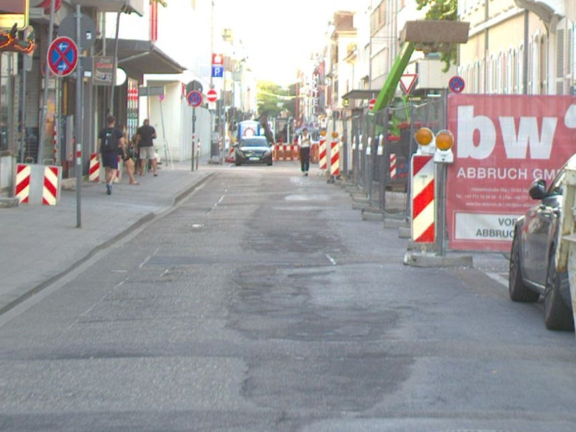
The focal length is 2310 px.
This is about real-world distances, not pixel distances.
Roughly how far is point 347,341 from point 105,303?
4.37m

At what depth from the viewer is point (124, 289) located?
22206 mm

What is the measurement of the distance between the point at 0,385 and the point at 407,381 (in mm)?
2383

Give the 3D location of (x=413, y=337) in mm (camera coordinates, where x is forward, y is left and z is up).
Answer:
(16733, -906, -873)

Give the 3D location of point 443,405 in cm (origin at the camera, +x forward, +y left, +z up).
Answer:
(1243, -84, -101)

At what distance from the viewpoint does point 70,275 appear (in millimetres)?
24132

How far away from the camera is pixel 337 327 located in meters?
17.6

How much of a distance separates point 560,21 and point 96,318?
40.9m

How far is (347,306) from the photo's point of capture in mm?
19391

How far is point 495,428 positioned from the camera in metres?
11.4

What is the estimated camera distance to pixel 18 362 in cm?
1510

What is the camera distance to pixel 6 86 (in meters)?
39.6

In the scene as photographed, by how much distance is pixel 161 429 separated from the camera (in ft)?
37.3

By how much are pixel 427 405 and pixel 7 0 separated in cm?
2059

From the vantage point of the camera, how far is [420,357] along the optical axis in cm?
1521

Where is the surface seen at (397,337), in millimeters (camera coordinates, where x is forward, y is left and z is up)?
(16800, -797, -877)
